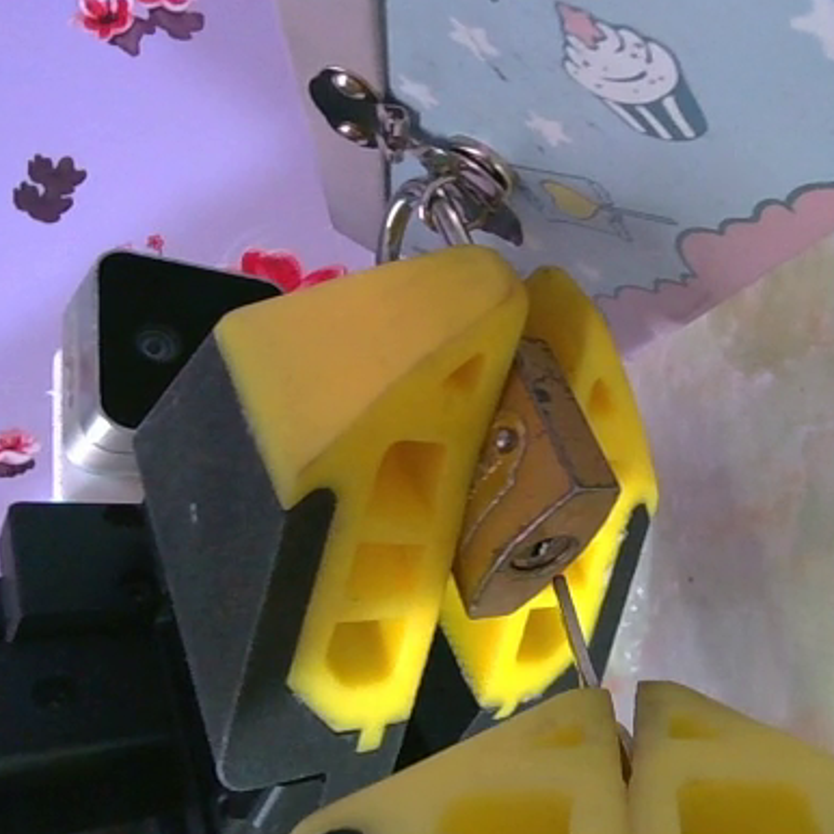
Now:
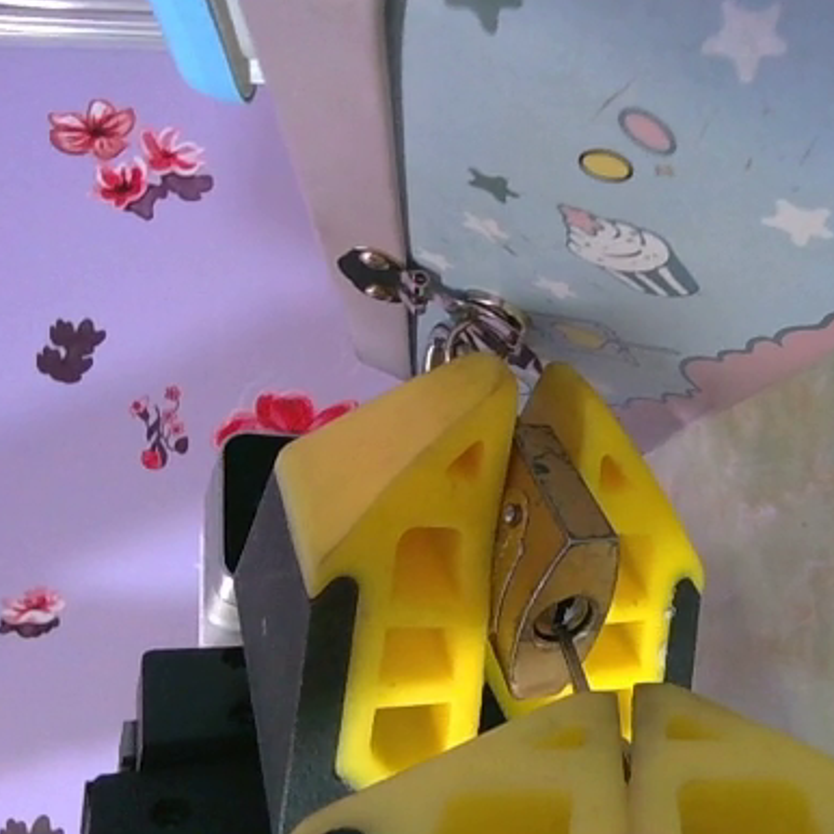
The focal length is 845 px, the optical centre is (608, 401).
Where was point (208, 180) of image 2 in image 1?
[199, 18]
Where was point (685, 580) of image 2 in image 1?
moved
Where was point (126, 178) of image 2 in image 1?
[111, 8]
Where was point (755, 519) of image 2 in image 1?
[750, 387]
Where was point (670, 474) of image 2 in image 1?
[664, 347]
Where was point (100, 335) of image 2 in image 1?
[81, 175]
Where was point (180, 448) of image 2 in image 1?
hidden
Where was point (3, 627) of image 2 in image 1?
out of view
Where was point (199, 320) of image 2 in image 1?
[186, 169]
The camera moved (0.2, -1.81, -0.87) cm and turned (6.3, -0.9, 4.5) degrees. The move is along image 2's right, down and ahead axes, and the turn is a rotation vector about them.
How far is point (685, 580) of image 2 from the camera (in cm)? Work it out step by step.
In image 1: it moved, so can't triangulate
Estimated depth: about 13.3 cm
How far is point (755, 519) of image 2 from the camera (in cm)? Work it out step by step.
In image 1: (750, 387)
Lens distortion: small
Corrected for the turn = (750, 387) rotated by (-6.3, 0.9, -4.5) degrees = (766, 468)
Shift in y = 468 - 519 = -51 px
Pixels from centre = 468 - 401 = 67 px
Depth = (focal length * move down - pixels from centre * move ahead) / shift = (845 * (-1.81) - 67 * (-0.87)) / (-51) = (-1529.45 - (-58.29)) / (-51) = -1471.16 / (-51) = 28.8 cm
